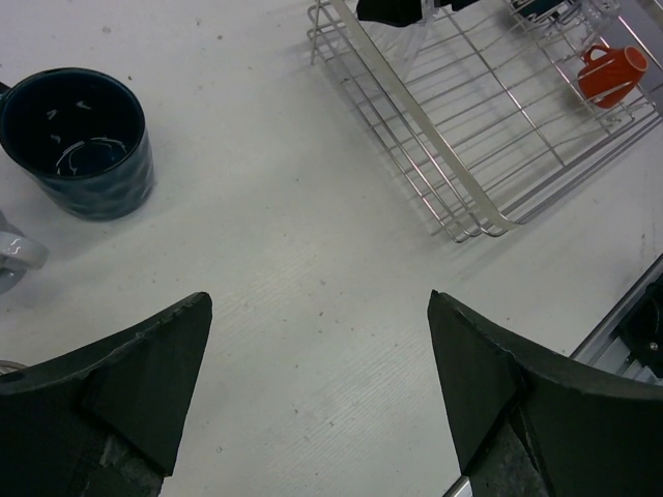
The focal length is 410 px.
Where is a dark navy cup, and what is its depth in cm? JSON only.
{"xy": [73, 123], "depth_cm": 31.8}
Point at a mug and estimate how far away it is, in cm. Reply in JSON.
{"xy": [608, 77], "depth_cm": 49.9}
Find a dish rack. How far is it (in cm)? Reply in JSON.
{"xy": [489, 128], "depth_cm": 49.5}
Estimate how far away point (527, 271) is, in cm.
44.8
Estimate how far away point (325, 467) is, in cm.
33.1
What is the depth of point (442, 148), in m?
0.326
